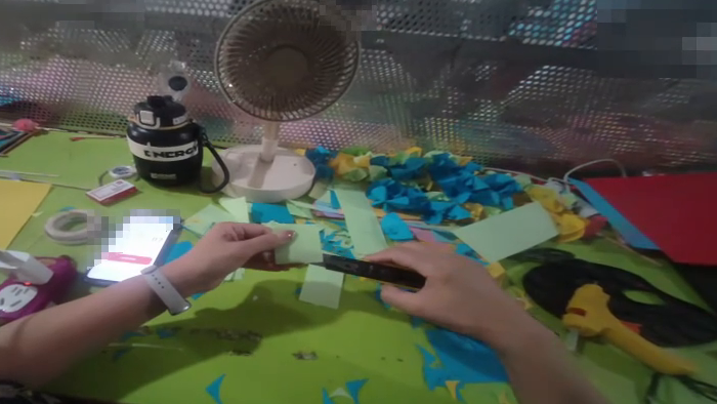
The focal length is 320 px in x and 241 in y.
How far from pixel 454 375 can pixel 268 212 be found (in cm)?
34.2

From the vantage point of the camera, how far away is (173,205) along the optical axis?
454mm

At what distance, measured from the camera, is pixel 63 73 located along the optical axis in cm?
68.7

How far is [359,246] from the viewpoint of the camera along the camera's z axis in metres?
0.484

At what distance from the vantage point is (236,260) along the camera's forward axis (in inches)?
10.54

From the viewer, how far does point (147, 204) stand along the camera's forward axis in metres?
0.443

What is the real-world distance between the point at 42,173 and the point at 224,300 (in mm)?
448

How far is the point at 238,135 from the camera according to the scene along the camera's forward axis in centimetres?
64.8

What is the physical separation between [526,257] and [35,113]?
3.152ft

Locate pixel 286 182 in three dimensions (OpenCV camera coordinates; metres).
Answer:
(-0.118, -0.045, 0.539)

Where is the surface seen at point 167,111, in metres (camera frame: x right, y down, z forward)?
(-0.262, -0.174, 0.412)

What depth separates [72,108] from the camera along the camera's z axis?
1.781ft

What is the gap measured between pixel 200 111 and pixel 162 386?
28.13 inches

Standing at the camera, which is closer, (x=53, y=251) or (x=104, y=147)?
(x=53, y=251)

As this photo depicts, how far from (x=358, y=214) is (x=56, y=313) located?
0.443 m

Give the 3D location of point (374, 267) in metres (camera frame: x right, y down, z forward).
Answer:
(0.015, 0.084, 0.327)

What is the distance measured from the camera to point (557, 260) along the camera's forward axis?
0.572 meters

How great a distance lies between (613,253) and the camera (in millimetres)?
656

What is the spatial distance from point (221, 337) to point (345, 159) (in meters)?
0.479
